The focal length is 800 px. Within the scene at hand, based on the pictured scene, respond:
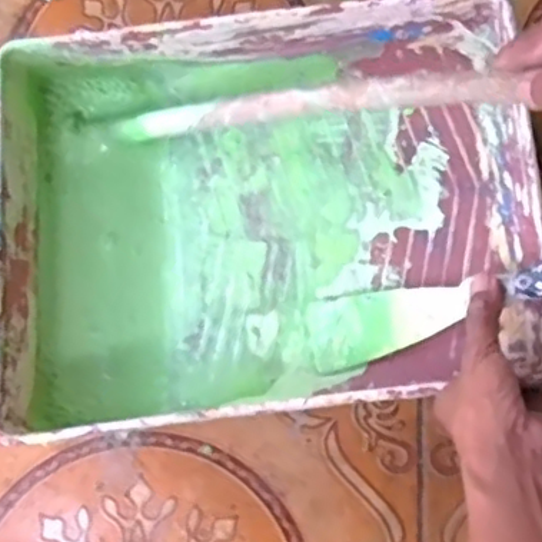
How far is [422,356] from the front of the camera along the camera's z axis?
1.678ft

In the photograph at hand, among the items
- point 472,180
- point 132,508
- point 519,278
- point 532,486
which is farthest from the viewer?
point 132,508

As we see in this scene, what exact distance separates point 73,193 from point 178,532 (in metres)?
0.26

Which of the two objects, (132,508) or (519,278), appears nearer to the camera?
(519,278)

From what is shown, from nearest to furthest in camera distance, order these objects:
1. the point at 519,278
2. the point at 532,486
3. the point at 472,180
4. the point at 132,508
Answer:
1. the point at 532,486
2. the point at 519,278
3. the point at 472,180
4. the point at 132,508

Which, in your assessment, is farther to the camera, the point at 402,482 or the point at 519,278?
the point at 402,482

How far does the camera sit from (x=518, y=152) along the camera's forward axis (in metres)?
0.52

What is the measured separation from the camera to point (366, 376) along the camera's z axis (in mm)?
520

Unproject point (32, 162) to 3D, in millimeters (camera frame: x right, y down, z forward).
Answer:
(-169, -78, 598)

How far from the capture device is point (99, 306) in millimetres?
600

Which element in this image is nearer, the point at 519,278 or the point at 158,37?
the point at 519,278

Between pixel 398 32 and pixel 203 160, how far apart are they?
0.558 feet

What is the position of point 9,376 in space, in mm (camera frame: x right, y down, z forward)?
(-170, 69, 550)

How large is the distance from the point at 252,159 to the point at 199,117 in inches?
2.17

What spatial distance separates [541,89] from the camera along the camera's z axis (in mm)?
401

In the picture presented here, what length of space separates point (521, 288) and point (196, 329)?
0.23m

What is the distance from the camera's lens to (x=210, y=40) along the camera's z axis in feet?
1.90

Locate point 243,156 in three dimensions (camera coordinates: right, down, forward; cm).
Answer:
(-1.9, -8.4, 59.4)

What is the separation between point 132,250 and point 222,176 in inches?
3.37

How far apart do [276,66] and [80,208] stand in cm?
17.9

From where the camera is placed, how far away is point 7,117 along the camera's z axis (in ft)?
1.91

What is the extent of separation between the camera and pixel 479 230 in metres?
0.52

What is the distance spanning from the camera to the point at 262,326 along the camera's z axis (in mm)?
560
